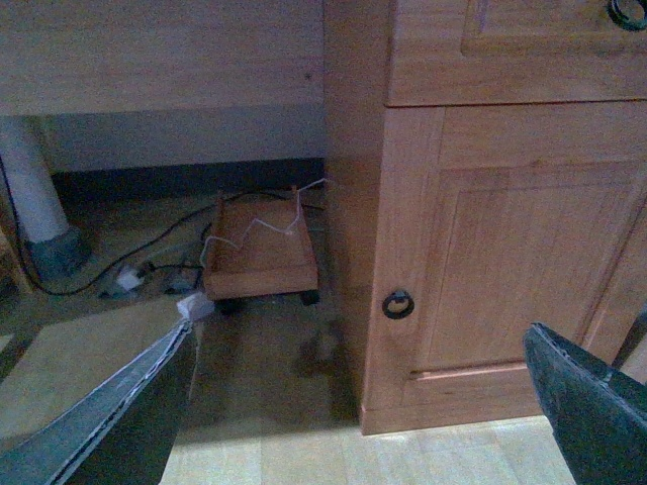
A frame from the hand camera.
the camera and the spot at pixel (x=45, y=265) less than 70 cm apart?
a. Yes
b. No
b
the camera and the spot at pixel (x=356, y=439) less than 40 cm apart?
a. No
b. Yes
a
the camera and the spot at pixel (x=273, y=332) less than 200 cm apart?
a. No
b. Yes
b
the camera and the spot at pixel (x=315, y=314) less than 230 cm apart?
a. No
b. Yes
b
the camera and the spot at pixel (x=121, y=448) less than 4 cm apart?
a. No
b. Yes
a
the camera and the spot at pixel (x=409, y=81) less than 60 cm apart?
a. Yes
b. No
a
